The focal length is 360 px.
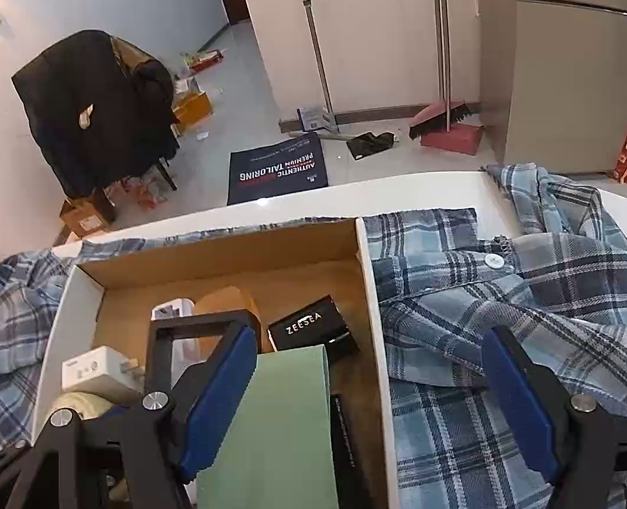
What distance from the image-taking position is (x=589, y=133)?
3.114 ft

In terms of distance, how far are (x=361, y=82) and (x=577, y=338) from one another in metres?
1.52

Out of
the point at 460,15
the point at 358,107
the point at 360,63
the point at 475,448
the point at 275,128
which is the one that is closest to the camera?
the point at 475,448

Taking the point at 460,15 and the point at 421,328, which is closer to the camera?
the point at 421,328

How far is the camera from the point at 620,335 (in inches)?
5.05

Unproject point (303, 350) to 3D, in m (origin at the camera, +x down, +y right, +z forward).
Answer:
(0.043, -0.005, 0.158)

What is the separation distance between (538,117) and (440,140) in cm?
45.0

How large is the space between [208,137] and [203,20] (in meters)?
2.15

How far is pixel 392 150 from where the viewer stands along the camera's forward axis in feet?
4.71

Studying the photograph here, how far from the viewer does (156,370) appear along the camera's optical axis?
190mm

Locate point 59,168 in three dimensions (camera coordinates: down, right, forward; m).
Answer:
(-0.331, -1.087, 1.205)

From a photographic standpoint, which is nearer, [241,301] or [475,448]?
[475,448]

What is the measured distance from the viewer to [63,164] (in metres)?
1.19

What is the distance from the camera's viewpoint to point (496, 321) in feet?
0.56

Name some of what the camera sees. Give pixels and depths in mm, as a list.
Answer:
- green card (273, 452): 137 mm

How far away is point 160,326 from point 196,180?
1578mm

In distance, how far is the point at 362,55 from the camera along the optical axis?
132.6cm

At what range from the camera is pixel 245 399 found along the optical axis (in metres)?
0.15
